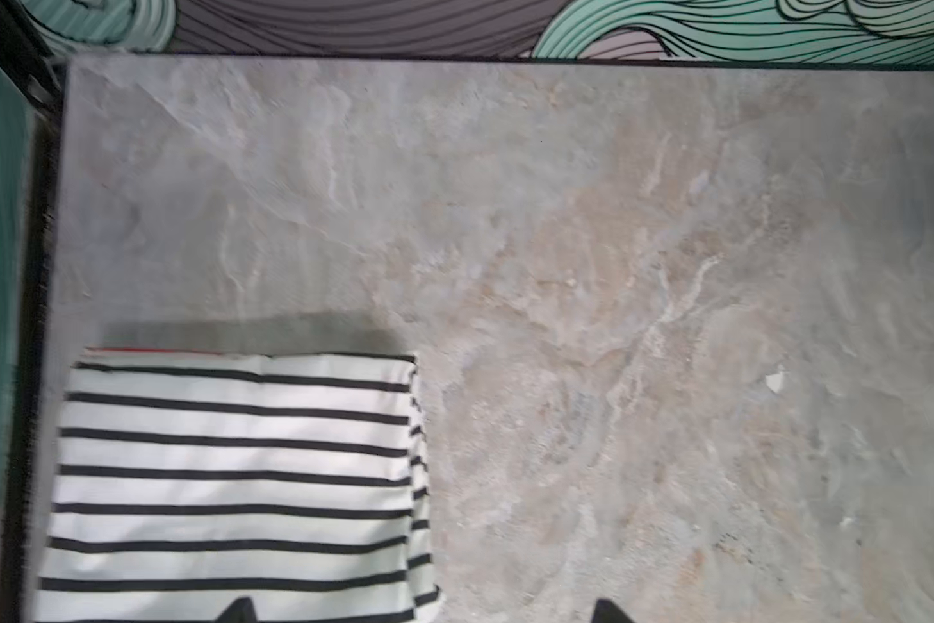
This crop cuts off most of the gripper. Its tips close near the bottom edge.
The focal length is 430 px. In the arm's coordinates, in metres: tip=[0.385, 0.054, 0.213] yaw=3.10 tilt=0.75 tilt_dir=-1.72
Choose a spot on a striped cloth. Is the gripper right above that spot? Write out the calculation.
Striped cloth: pixel (241, 479)
Going straight down, the gripper lands at: (392, 547)
Error right in the image ≈ -0.089 m
Error up in the image ≈ 0.035 m
Image right, in the arm's axes = (cos(yaw), sin(yaw)) = (cos(3.10), sin(3.10)) = (-0.999, 0.042)
Image up, in the arm's axes = (-sin(yaw), cos(yaw)) = (-0.042, -0.999)
Move = error right × image right + error up × image up = -0.089 × (-0.999, 0.042) + 0.035 × (-0.042, -0.999) = (0.087, -0.039) m
Target = tip + move = (0.385, 0.054) + (0.087, -0.039) = (0.472, 0.015) m
Distance to move = √(0.087² + (-0.039)²) = 0.095 m
Lined up (within 0.02 m)? 0.095 ≥ 0.02, so no
